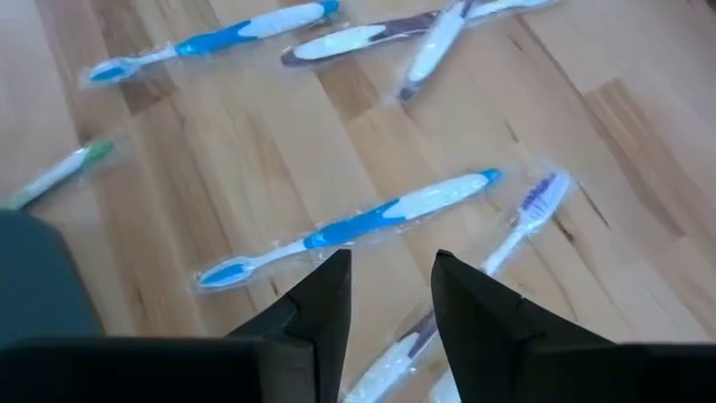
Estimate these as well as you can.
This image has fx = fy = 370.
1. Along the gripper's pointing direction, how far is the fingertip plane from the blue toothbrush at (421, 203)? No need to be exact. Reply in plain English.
I'd say 0.10 metres.
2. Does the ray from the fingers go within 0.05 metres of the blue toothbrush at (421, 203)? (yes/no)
Yes
